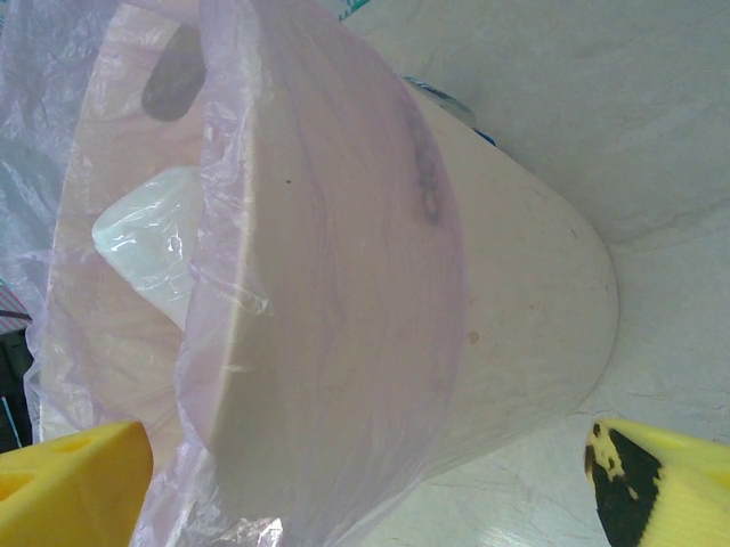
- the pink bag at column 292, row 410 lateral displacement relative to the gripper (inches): 0.7 to the left
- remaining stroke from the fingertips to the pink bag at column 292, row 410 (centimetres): 1.1
